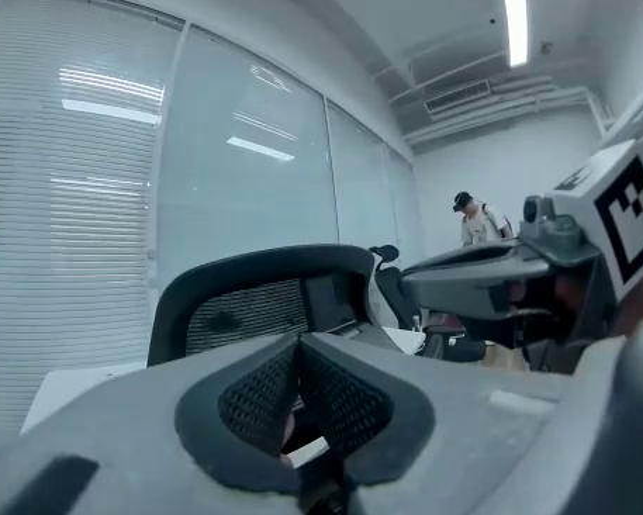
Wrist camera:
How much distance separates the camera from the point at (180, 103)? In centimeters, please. 66.4 centimeters or so.
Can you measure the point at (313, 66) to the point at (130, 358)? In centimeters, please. approx 219.6 centimeters
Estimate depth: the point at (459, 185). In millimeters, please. That's 2770 millimeters.
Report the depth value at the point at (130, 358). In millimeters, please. I'd say 555 millimeters.
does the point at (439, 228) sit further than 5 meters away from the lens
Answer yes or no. No
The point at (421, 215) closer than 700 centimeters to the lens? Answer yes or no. Yes
